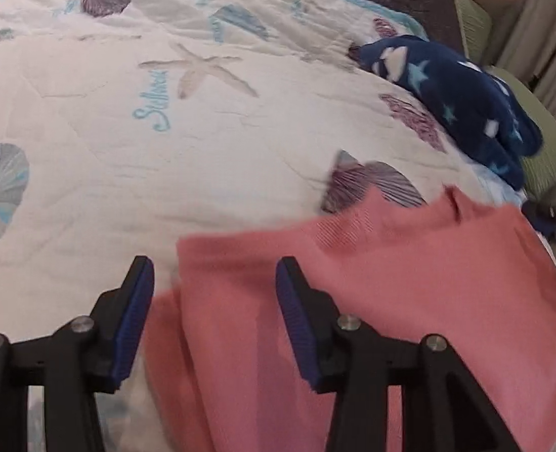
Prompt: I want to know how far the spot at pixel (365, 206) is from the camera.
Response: Estimated at 192 millimeters.

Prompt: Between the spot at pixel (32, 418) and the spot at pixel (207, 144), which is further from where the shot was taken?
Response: I'd go with the spot at pixel (207, 144).

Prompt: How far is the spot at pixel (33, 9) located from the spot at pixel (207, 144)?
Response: That's roughly 489 millimeters.

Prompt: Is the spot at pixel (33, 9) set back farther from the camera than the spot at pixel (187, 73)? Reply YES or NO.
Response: YES

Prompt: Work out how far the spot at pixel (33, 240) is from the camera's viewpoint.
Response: Close to 126 millimeters.

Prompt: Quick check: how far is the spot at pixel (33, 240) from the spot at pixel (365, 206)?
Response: About 194 millimeters.

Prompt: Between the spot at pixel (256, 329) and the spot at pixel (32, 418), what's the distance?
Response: Roughly 107 millimeters.

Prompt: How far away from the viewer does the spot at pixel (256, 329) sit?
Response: It's about 126 millimeters away.

